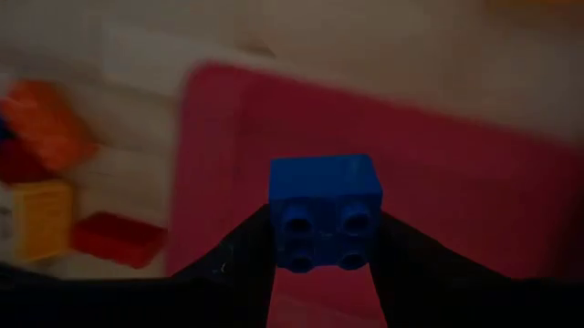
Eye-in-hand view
I'm wondering whether the red block at (124, 240) is less wide than 7 centimetres. Yes or no?
Answer:
yes
What width must the gripper clear to close on the small blue block at (325, 188)? (Unit: centimetres) No need to be exact. Don't use digits.
Answer:
three centimetres
How long is the red block at (124, 240), as best you can tell? (Unit: centimetres) No need to be exact. Don't use digits.
Answer:
seven centimetres
